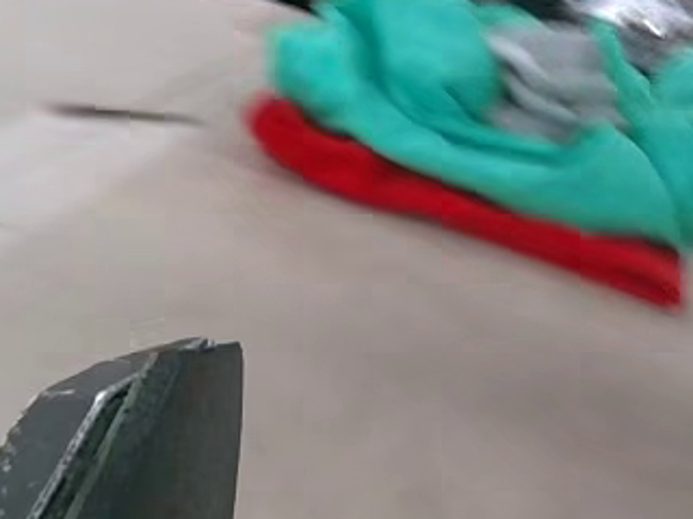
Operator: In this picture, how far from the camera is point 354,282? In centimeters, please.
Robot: 32.5 centimeters
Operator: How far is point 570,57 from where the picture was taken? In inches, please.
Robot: 15.9 inches
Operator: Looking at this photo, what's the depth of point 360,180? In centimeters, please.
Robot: 38.4 centimeters
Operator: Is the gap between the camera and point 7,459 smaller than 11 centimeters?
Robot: yes
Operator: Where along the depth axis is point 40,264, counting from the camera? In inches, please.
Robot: 11.5 inches
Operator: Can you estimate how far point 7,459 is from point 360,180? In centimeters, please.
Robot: 32.0 centimeters
